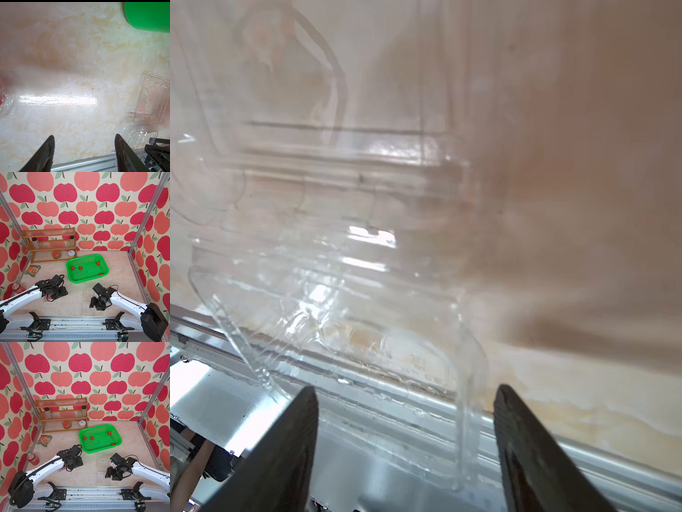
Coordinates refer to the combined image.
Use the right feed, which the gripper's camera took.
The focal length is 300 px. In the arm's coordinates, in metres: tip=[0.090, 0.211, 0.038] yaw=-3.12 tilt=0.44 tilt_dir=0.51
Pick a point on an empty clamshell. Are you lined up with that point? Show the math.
Empty clamshell: at (343, 276)
Spot straight below the gripper: (434, 325)
Offset right in the image ≈ -0.039 m
Offset up in the image ≈ 0.011 m
Image right, in the arm's axes = (cos(yaw), sin(yaw)) = (cos(-3.12), sin(-3.12)) = (-1.000, -0.022)
Image up, in the arm's axes = (-sin(yaw), cos(yaw)) = (0.022, -1.000)
Move = offset right × image right + offset up × image up = -0.039 × (-1.000, -0.022) + 0.011 × (0.022, -1.000) = (0.039, -0.010) m
Target = tip + move = (0.090, 0.211) + (0.039, -0.010) = (0.129, 0.201) m
Distance to move = √(0.039² + (-0.010)²) = 0.040 m
Lined up (within 0.02 m)? 0.040 ≥ 0.02, so no
